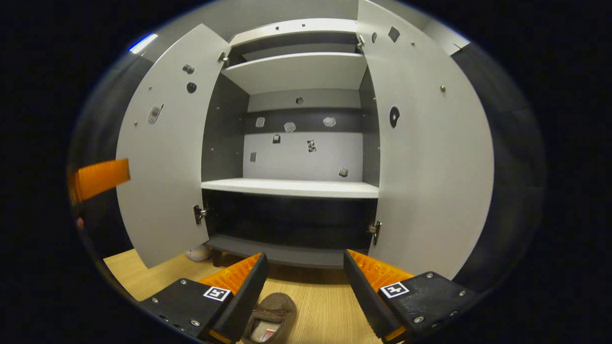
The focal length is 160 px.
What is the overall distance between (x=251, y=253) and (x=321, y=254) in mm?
193

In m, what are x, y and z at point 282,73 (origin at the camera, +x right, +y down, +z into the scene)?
(-0.083, -0.400, 0.462)

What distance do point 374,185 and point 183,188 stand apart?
51.7 centimetres

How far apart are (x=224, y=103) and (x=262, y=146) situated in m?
0.260

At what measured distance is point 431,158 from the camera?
134mm

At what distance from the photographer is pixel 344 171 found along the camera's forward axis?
0.605 meters

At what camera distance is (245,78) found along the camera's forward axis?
1.527ft

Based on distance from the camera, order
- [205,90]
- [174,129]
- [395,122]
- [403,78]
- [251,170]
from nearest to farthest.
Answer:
[403,78], [395,122], [174,129], [205,90], [251,170]

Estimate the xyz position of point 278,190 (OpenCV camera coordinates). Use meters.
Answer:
(-0.063, 0.047, 0.353)

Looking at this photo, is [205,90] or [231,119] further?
[231,119]

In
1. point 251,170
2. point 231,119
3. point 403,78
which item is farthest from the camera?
point 251,170

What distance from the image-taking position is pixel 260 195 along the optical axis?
61.0 centimetres

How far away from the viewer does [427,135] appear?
138mm

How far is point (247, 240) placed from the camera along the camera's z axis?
0.424 metres

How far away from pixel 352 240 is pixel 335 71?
645 mm

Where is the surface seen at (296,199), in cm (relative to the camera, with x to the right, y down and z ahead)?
(-3.7, 11.9, 59.0)

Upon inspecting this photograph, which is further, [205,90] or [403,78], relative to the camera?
[205,90]

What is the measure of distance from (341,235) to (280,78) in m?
0.680

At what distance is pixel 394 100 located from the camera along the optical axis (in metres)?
0.212

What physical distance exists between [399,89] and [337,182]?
17.11 inches

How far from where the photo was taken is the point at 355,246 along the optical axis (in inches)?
16.19

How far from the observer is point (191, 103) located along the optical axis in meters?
0.297

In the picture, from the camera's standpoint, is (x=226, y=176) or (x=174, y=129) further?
(x=226, y=176)
